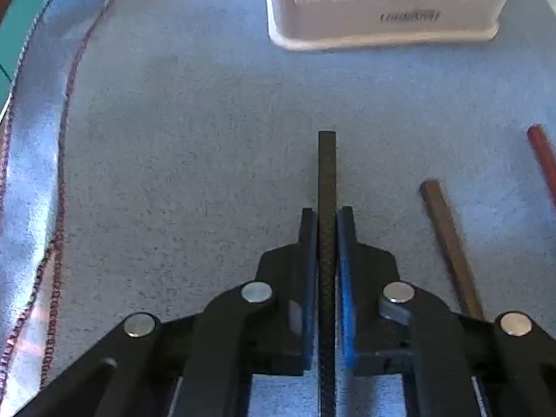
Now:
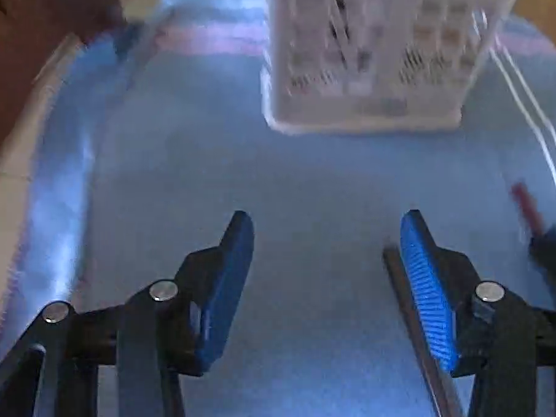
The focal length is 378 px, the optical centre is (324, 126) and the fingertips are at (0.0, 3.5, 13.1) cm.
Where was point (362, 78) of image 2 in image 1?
out of view
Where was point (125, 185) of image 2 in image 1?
[108, 127]
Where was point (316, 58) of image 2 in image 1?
out of view
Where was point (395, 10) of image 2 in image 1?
out of view
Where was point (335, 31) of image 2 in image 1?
out of view
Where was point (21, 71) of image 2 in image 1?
out of view
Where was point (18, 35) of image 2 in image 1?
out of view
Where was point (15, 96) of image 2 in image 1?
out of view
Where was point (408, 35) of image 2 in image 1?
out of view
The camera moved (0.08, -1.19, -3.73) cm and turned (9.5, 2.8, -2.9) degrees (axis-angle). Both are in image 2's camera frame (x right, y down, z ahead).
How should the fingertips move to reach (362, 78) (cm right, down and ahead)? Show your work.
In image 1: out of view, so can't triangulate
Estimated depth ≈ 21.6 cm
Right of the camera = (x − centre x) × depth / focal length = (362 − 324) × 21.6 / 378 = 2.2 cm
Down from the camera = (y − centre y) × depth / focal length = (78 − 126) × 21.6 / 378 = -2.7 cm
From the fingertips = (right, down, depth) − fingertips = (2.2, -2.7, 21.6) − (0.0, 3.5, 13.1) = (2.2, -6.2, 8.5) cm
Between the fingers? no
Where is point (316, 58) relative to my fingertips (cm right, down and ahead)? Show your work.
In image 1: out of view, so can't triangulate
Estimated depth ≈ 20.1 cm
Right of the camera = (x − centre x) × depth / focal length = (316 − 324) × 20.1 / 378 = -0.4 cm
Down from the camera = (y − centre y) × depth / focal length = (58 − 126) × 20.1 / 378 = -3.6 cm
From the fingertips = (right, down, depth) − fingertips = (-0.4, -3.6, 20.1) − (0.0, 3.5, 13.1) = (-0.4, -7.1, 7.0) cm
Between the fingers? no
